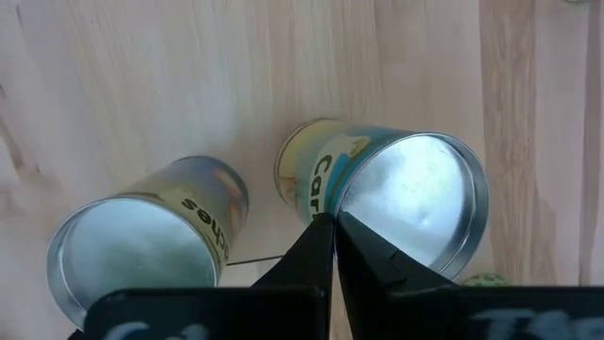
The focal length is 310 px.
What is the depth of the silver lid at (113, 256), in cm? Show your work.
True size ≈ 6.4 cm
Opposite edges: (48, 278), (194, 231)
Size in pixels = √((194 - 48)² + (278 - 231)²) = 153 px
Depth = focal length · true size / size in pixels = 310 · 6.4 / 153 = 13.0 cm
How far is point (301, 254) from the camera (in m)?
0.073
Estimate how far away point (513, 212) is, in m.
0.281
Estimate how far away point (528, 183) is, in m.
0.276
